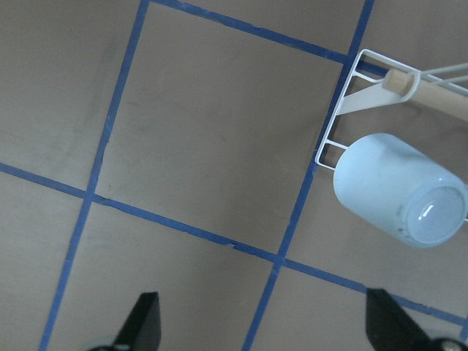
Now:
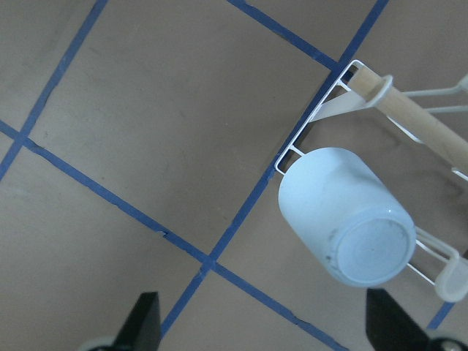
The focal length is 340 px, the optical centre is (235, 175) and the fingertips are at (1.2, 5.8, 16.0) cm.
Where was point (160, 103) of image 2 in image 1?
[201, 133]
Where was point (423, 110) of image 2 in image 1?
[450, 91]
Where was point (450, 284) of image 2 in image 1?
out of view
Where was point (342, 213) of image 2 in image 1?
[402, 191]
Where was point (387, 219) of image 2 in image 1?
[442, 186]
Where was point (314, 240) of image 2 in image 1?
[383, 219]
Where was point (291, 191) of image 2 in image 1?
[347, 182]
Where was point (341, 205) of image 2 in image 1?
[400, 184]
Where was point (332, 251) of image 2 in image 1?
[402, 224]
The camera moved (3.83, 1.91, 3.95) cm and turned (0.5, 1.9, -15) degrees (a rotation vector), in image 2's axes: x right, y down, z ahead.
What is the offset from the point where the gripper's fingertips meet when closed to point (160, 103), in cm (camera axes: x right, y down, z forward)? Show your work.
In image 1: (201, 133)
Lens distortion: small
With the camera's turn undone = (201, 133) rotated by (-0.5, -1.9, 15) degrees = (201, 127)
Shift in x = 201 - 160 = 41 px
Pixels from centre = 201 - 235 = -34 px
Depth = (focal length * move right - pixels from centre * move ahead) / shift = (340 * 3.83 - (-34) * 3.95) / 41 = (1302.2 - (-134.3)) / 41 = 1436.5 / 41 = 35.0 cm
Right of the camera = (x - centre x) * depth / focal length = (160 - 235) * 35.0 / 340 = -7.7 cm
Down from the camera = (y - centre y) * depth / focal length = (103 - 175) * 35.0 / 340 = -7.4 cm
From the fingertips = (right, down, depth) - fingertips = (-7.7, -7.4, 35.0) - (1.2, 5.8, 16.0) = (-8.9, -13.2, 19.0) cm
If I closed now, would that point be between the fingertips? no
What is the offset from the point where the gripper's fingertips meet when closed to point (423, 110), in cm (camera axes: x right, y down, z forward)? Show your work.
In image 1: (450, 91)
Lens distortion: small
With the camera's turn undone = (450, 91) rotated by (-0.5, -1.9, 15) degrees = (448, 152)
Shift in y = 152 - 110 = 42 px
Pixels from centre = 152 - 175 = -23 px
Depth = (focal length * move down - pixels from centre * move ahead) / shift = (340 * 1.91 - (-23) * 3.95) / 42 = (649.4 - (-90.85)) / 42 = 740.25 / 42 = 17.6 cm
Right of the camera = (x - centre x) * depth / focal length = (423 - 235) * 17.6 / 340 = 9.7 cm
Down from the camera = (y - centre y) * depth / focal length = (110 - 175) * 17.6 / 340 = -3.4 cm
From the fingertips = (right, down, depth) - fingertips = (9.7, -3.4, 17.6) - (1.2, 5.8, 16.0) = (8.5, -9.2, 1.6) cm
If I closed now, would that point be between the fingertips? no
